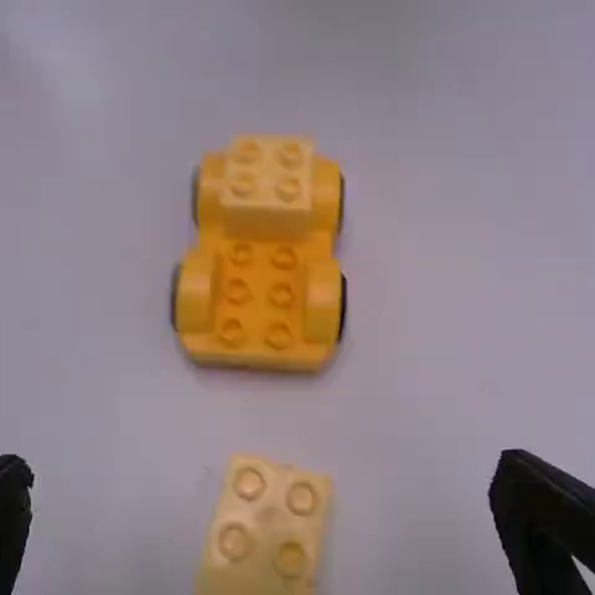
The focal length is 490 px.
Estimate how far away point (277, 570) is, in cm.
13.5
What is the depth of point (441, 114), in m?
0.250
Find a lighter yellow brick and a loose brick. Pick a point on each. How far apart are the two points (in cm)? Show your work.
Lighter yellow brick: pixel (268, 186), depth ~ 17.8 cm
Loose brick: pixel (265, 527), depth ~ 14.0 cm
Offset in the image plane ~ 10.7 cm
Depth offset = 17.8 - 14.0 = 3.8 cm
Distance = sqrt(offset in the image plane**2 + depth offset**2) = sqrt(10.7**2 + 3.8**2) = 11.4 cm
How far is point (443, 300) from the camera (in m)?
0.198
